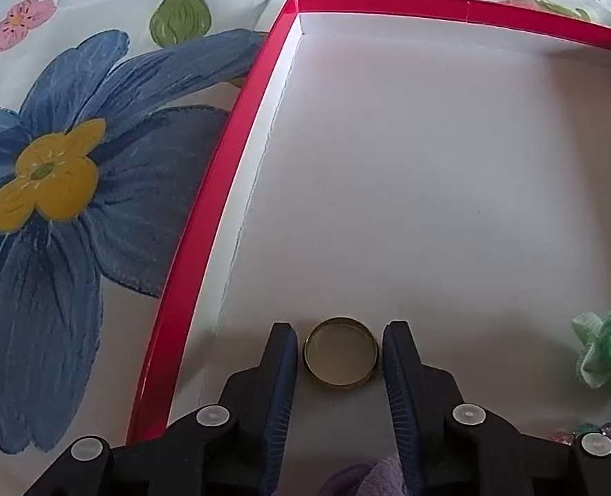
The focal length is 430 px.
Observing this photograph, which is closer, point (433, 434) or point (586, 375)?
point (433, 434)

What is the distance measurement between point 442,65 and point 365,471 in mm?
191

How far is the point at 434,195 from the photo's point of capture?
0.157m

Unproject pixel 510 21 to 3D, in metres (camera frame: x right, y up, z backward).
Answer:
(0.113, 0.127, -0.193)

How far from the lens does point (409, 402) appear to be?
0.085 meters

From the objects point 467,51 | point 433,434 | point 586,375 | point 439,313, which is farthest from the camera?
point 467,51

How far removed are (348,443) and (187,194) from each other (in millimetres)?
111

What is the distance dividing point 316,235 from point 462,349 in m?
0.064

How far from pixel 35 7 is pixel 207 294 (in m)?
0.373

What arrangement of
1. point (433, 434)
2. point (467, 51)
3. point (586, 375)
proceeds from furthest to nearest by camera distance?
point (467, 51), point (586, 375), point (433, 434)

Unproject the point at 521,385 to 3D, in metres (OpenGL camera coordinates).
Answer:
(0.066, -0.044, -0.115)

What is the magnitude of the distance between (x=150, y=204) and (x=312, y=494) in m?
0.125

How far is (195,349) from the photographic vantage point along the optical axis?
4.95 inches

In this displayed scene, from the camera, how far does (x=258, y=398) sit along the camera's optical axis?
0.089 meters

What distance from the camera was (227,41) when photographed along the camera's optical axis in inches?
9.45

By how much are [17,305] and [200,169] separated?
0.353 ft

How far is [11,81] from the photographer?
25.8 cm

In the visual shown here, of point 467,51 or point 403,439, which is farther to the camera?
point 467,51

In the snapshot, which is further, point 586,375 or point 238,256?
point 238,256

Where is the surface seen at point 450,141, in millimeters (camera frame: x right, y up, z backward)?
(62, 45, -171)

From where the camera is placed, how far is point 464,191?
0.515 feet

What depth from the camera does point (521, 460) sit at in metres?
0.063

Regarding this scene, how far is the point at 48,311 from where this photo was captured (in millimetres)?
159
